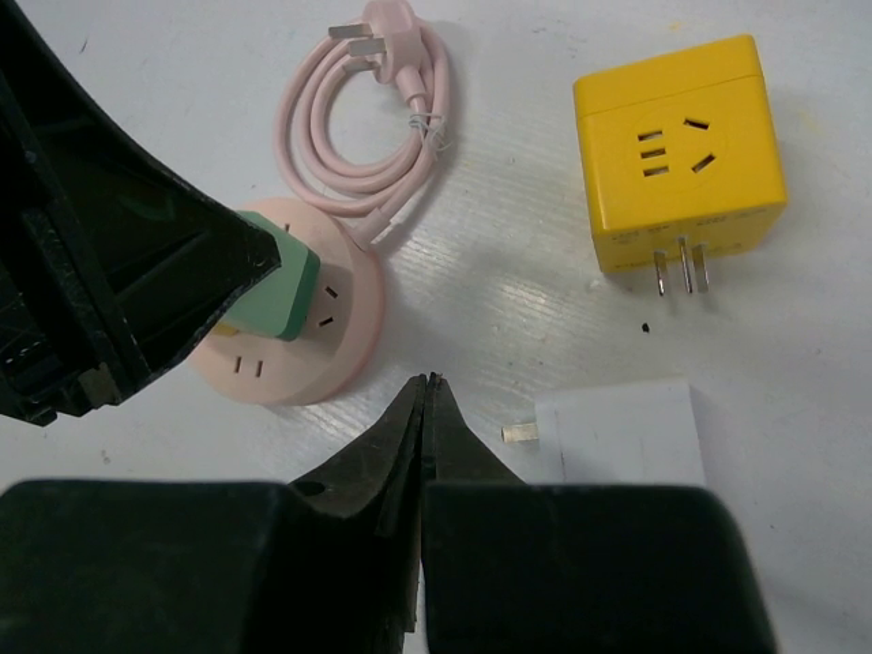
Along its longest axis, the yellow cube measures 8 centimetres.
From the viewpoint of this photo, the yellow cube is 17 centimetres away.
